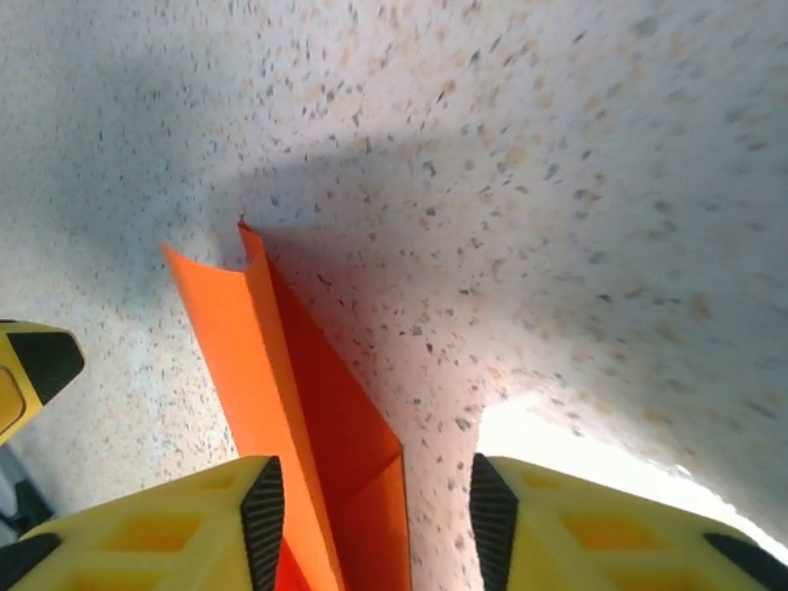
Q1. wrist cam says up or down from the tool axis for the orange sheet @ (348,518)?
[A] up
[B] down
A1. B

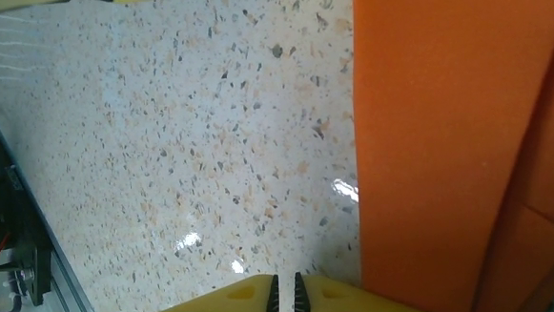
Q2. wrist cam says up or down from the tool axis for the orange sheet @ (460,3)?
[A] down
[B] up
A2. B

